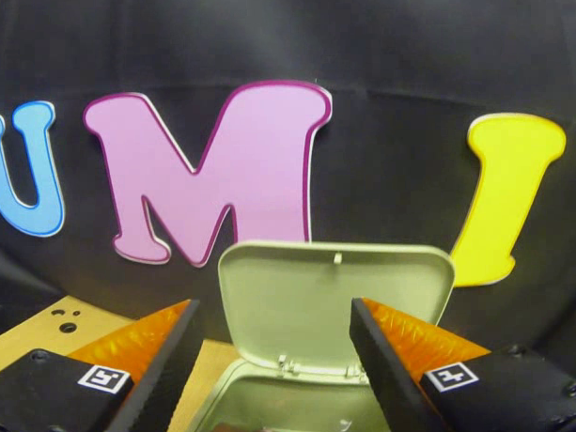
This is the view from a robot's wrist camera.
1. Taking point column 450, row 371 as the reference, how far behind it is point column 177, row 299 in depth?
46 cm.
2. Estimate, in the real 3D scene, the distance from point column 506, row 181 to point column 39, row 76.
72 cm.
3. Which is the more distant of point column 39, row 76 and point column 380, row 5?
Point column 39, row 76.
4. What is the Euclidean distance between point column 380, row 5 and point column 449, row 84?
13 cm.
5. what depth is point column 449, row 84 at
27 cm.
